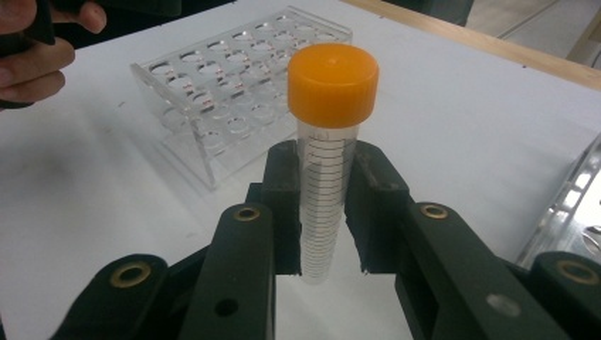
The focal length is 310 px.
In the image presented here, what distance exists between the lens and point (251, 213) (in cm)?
7.1

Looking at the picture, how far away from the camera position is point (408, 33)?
1.349 ft

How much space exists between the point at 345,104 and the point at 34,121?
1.140 feet

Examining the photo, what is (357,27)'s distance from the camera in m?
0.42

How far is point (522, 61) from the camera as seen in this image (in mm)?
397

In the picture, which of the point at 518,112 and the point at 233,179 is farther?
the point at 518,112

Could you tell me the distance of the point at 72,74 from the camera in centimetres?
34.6

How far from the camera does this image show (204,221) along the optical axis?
0.705 ft

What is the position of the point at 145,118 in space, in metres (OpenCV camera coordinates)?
(-0.147, -0.049, 0.292)

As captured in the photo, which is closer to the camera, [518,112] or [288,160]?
[288,160]

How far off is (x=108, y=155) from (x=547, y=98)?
1.375ft

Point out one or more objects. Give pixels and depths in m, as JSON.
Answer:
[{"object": "orange cap", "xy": [330, 85], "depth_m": 0.060}]

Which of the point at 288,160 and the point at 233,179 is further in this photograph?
the point at 233,179

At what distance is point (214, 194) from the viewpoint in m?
0.23

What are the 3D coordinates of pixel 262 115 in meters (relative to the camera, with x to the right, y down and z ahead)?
(-0.029, -0.042, 0.240)

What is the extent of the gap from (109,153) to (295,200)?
24.7 cm

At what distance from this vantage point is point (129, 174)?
0.24m

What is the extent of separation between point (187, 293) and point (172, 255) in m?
0.15
